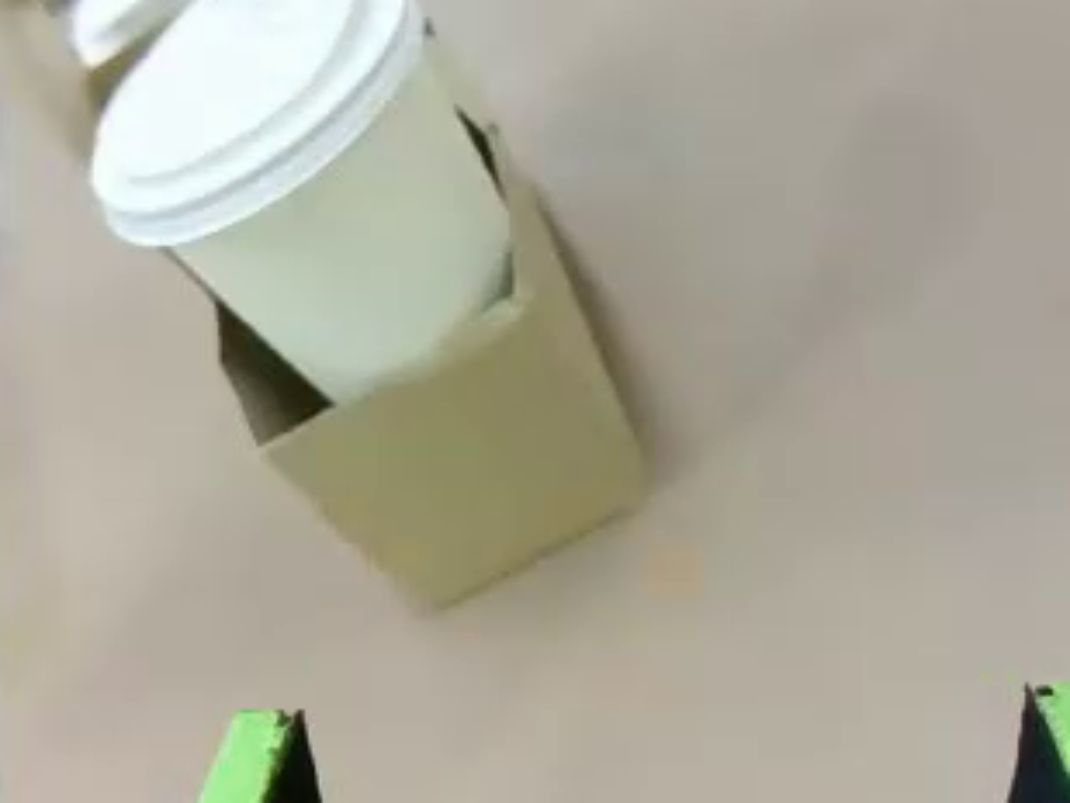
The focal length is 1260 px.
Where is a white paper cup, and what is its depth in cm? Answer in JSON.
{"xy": [289, 150], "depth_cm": 26.1}
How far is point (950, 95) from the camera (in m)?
0.427
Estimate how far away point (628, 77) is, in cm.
51.2
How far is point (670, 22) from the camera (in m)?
0.525
